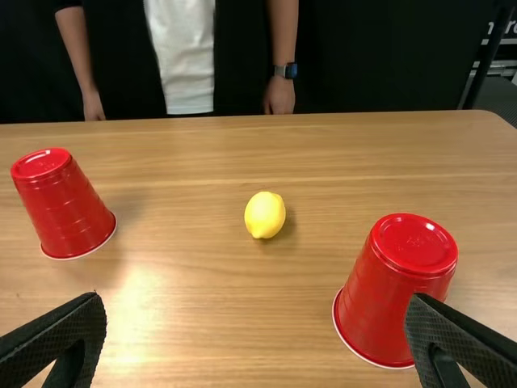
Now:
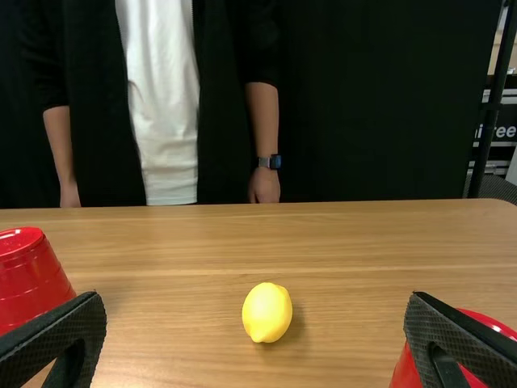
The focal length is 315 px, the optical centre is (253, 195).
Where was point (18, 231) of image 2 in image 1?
[48, 152]
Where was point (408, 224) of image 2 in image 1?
[396, 136]
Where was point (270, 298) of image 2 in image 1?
[267, 204]
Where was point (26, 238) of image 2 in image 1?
[56, 158]
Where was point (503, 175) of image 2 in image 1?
[510, 77]
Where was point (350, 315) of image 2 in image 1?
[333, 217]
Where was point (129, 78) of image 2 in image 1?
out of view
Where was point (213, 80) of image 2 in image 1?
out of view
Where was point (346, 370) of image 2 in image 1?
[326, 257]
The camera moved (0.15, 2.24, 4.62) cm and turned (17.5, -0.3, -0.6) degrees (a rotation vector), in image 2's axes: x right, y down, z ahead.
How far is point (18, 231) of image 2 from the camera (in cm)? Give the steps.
Match in image 1: (48, 152)
Lens distortion: small
Corrected for the turn = (48, 152) rotated by (-17.5, 0.3, 0.6) degrees = (49, 247)
Shift in x = 49 - 18 = 31 px
Pixels from centre = 49 - 253 = -204 px
Depth = (focal length * move right - pixels from centre * move ahead) / shift = (315 * 0.15 - (-204) * 4.62) / 31 = (47.25 - (-942.48)) / 31 = 989.73 / 31 = 31.9 cm
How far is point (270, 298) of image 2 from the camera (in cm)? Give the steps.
Match in image 1: (267, 204)
Lens distortion: small
Corrected for the turn = (267, 204) rotated by (-17.5, 0.3, 0.6) degrees = (269, 304)
Shift in y = 304 - 298 = 6 px, too small to triangulate
Estimated depth ~ 31.1 cm
